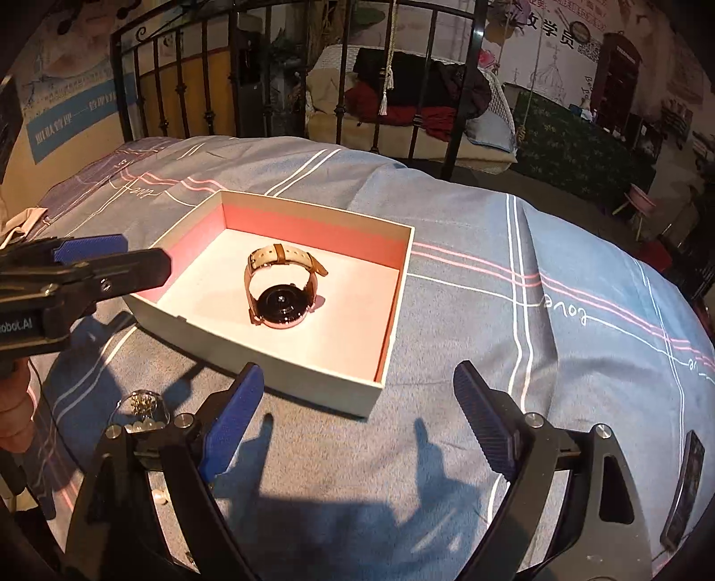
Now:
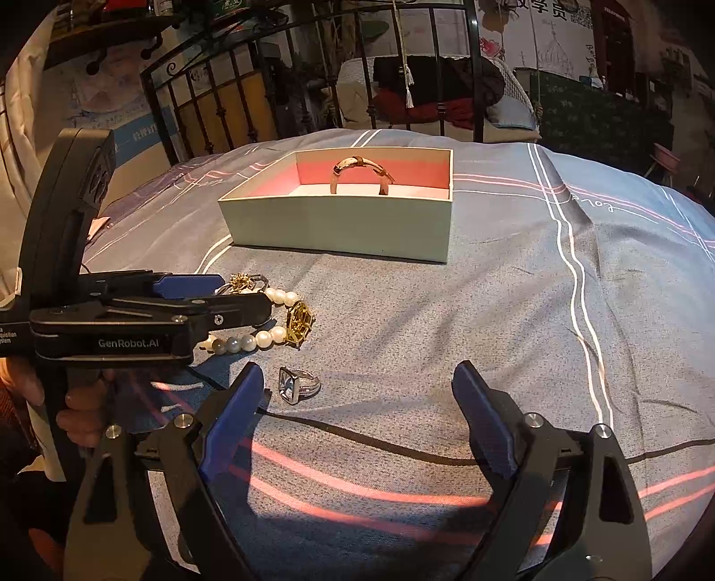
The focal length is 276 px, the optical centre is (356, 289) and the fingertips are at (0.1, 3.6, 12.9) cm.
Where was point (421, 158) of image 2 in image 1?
[371, 229]
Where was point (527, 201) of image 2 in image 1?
[490, 304]
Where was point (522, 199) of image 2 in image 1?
[485, 301]
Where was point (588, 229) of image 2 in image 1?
[550, 368]
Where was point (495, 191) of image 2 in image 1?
[455, 282]
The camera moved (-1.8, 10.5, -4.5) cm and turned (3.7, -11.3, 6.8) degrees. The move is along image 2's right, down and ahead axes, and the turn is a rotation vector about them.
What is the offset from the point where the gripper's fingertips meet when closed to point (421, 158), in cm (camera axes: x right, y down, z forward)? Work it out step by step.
Same point in image 1: (371, 229)
Lens distortion: too large to triangulate
Depth by eye ≈ 27.6 cm
Right of the camera ≈ 7.2 cm
Down from the camera ≈ -14.5 cm
From the fingertips = (right, down, depth) - fingertips = (7.2, -14.5, 27.6) - (0.1, 3.6, 12.9) = (7.1, -18.1, 14.7) cm
If I closed now, would that point be between the fingertips? no
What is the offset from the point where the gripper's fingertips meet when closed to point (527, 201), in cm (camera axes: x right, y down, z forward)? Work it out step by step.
Same point in image 1: (490, 304)
Lens distortion: too large to triangulate
Depth by eye ≈ 24.5 cm
Right of the camera ≈ 18.4 cm
Down from the camera ≈ -9.5 cm
From the fingertips = (right, down, depth) - fingertips = (18.4, -9.5, 24.5) - (0.1, 3.6, 12.9) = (18.3, -13.1, 11.6) cm
If I closed now, would that point be between the fingertips? no
